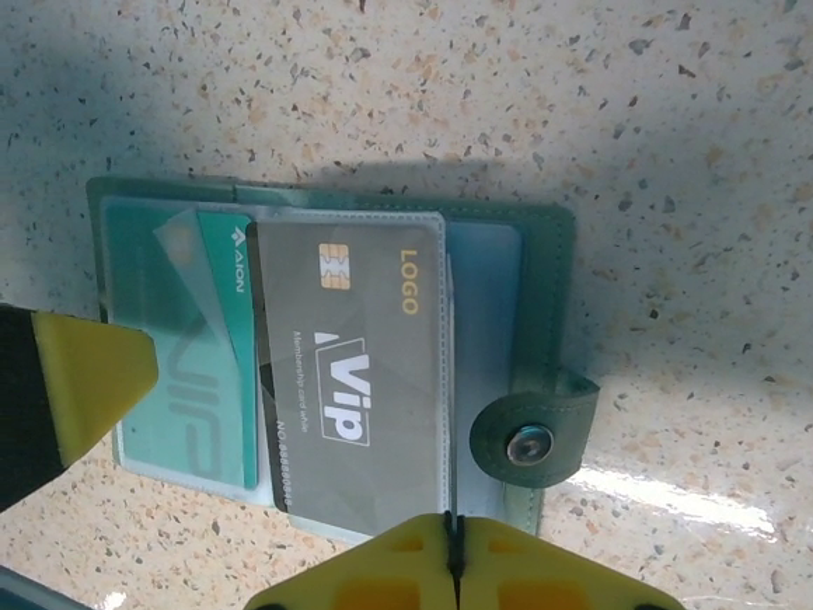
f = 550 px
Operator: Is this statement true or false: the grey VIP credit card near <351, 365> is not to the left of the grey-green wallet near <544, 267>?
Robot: false
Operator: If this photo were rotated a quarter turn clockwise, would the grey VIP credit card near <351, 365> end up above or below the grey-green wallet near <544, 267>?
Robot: above
